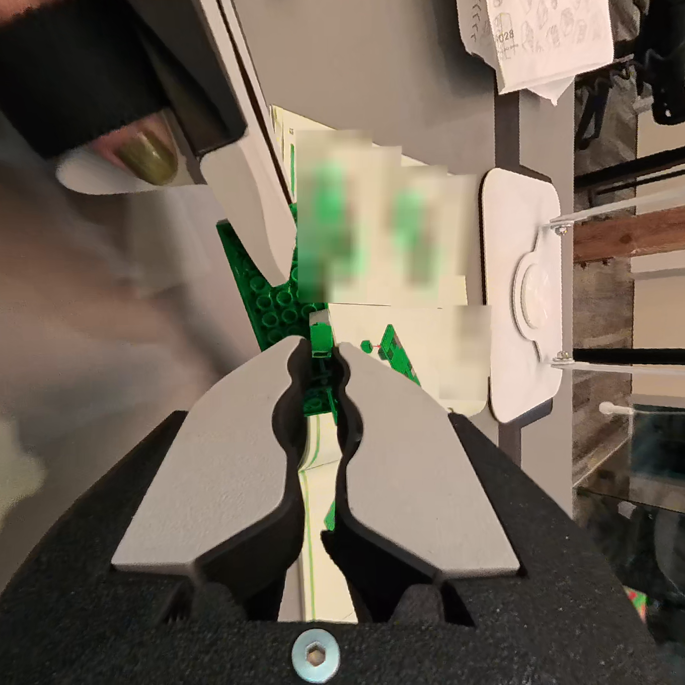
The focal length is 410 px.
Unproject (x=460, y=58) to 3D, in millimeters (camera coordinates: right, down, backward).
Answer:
(87, -213, -338)

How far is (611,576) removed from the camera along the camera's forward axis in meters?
0.06

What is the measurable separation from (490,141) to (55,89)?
355 mm

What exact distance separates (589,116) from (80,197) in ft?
8.48

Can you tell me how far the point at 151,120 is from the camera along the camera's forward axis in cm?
10.4

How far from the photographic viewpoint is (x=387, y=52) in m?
0.28

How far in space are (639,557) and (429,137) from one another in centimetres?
320.2

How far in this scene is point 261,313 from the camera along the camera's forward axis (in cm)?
15.1

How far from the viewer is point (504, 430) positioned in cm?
39.3

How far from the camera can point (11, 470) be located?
0.13 meters

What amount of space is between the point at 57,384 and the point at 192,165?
3.80 inches

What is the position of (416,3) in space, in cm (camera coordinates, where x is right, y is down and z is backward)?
(4.8, -22.6, -30.0)

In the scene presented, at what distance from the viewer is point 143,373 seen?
0.17 meters

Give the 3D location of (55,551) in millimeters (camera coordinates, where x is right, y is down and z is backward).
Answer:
(-46, 34, -59)

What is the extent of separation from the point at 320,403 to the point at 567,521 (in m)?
0.09

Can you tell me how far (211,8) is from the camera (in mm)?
100

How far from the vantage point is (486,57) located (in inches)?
12.50
